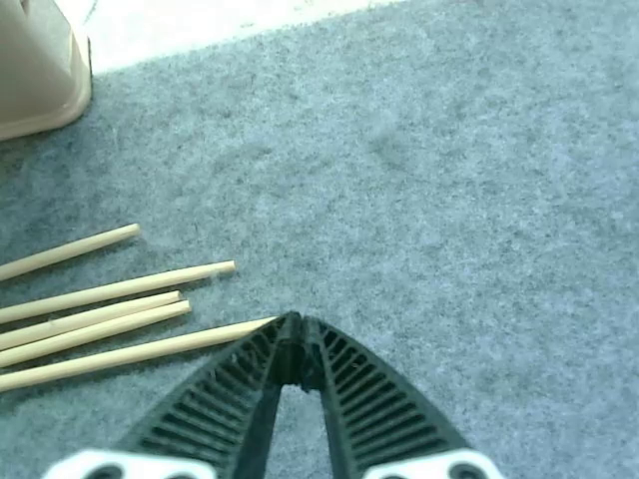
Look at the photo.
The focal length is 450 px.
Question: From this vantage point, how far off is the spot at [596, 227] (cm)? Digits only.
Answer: 18

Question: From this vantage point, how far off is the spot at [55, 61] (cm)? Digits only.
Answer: 20

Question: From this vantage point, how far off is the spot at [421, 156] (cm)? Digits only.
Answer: 20

